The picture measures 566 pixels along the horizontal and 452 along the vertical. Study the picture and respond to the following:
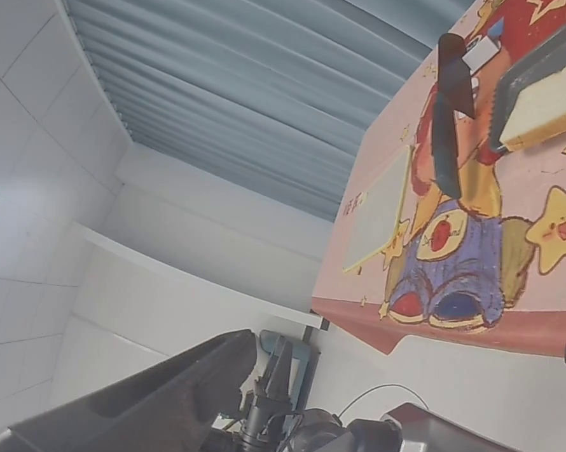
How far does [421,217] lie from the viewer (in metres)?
0.398

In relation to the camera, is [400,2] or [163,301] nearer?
[400,2]

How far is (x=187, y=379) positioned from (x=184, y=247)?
13.364 ft

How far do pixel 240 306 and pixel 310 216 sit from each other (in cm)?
128.6

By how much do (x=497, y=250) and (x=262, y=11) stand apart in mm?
1486

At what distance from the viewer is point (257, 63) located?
1.705m

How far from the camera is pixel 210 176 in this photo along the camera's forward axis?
3.951m

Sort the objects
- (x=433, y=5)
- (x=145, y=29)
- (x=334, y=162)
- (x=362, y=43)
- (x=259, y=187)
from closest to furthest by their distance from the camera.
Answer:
(x=433, y=5) < (x=362, y=43) < (x=145, y=29) < (x=334, y=162) < (x=259, y=187)

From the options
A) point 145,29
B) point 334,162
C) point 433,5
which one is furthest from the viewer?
point 334,162

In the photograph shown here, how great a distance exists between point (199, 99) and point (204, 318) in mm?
2378

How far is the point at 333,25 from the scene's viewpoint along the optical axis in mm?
1226

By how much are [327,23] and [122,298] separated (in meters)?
3.611

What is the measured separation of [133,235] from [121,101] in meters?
1.614

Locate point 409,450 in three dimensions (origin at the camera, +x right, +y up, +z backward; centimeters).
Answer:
(15.3, -33.2, -41.4)

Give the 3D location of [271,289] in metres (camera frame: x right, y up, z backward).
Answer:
(-0.144, -0.725, -3.970)

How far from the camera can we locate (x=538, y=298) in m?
0.170

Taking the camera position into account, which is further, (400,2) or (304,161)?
(304,161)

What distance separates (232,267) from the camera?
13.052 feet

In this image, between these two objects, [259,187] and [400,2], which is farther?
[259,187]

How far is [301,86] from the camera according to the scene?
1756 millimetres

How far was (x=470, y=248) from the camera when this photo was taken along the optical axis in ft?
0.875

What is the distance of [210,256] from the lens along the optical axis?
156.73 inches

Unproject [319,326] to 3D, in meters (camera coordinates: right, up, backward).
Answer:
(0.351, -1.090, -3.603)
